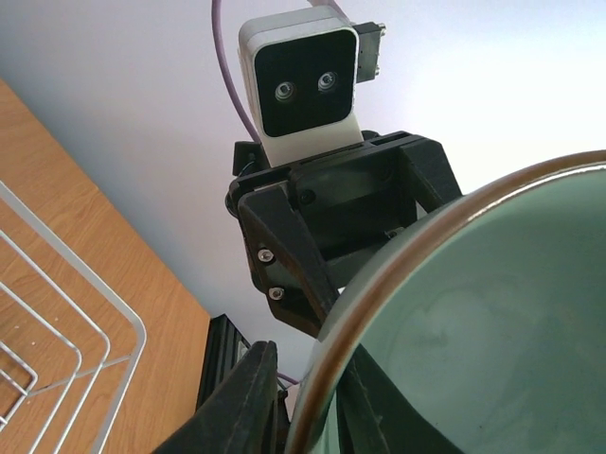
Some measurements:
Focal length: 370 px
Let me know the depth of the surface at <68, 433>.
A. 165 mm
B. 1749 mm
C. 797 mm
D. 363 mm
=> D.
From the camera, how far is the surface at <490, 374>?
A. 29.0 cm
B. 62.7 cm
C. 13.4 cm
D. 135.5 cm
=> C.
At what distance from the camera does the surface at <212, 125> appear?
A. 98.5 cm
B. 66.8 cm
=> B.
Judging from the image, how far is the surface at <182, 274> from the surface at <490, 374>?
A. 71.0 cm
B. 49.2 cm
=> A.
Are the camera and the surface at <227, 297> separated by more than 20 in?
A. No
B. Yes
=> B.
